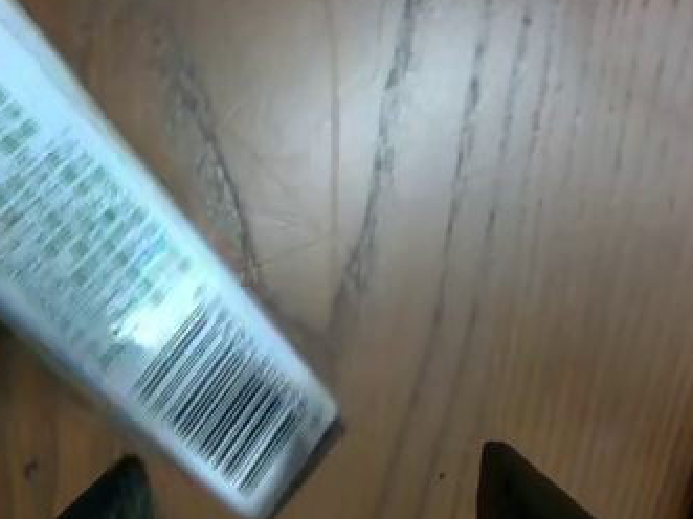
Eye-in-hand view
1. depth from camera for the spot at (x=488, y=509)
Answer in cm.
9.2 cm.
2. At which pixel can you see the table, and how far away, in cm? Not visible? Then just say "None".
(x=560, y=158), 17.3 cm
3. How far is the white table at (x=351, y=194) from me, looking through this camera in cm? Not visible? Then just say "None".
None
